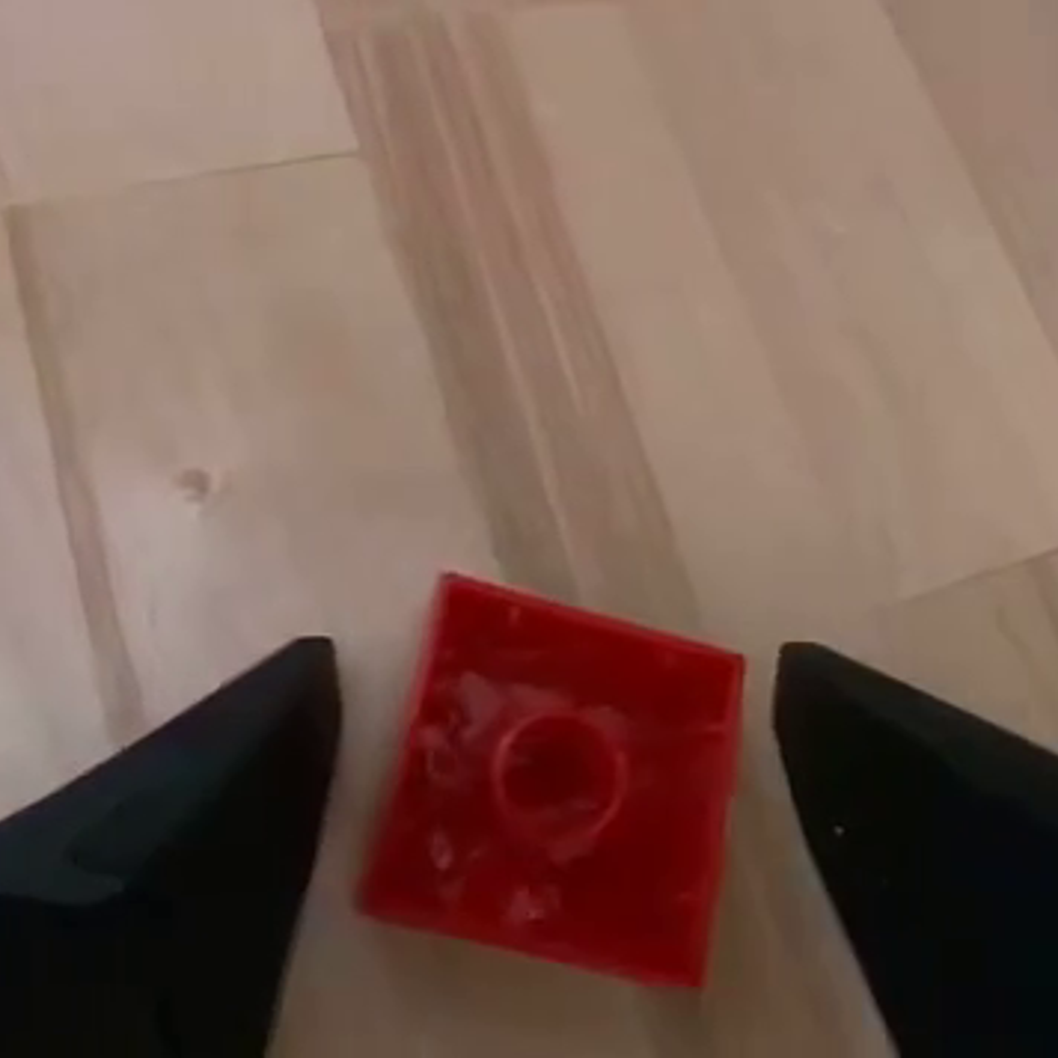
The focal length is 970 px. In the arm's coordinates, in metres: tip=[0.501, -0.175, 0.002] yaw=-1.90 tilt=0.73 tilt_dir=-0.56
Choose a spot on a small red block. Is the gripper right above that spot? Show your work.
Small red block: at (554, 783)
Going straight down, the gripper lands at: (555, 699)
Gap right in the picture ≈ -0.005 m
Gap up in the picture ≈ -0.010 m
Picture right, in the arm's axes = (cos(yaw), sin(yaw)) = (cos(-1.90), sin(-1.90)) = (-0.323, -0.946)
Picture up, in the arm's axes = (-sin(yaw), cos(yaw)) = (0.946, -0.323)
Move = gap right · picture right + gap up · picture up = -0.005 · (-0.323, -0.946) + (-0.010) · (0.946, -0.323) = (-0.008, 0.008) m
Goal = tip + move = (0.501, -0.175) + (-0.008, 0.008) = (0.493, -0.167) m
Length of the move = √((-0.008)² + 0.008²) = 0.011 m
Lined up (within 0.02 m)? 0.011 < 0.02, so yes
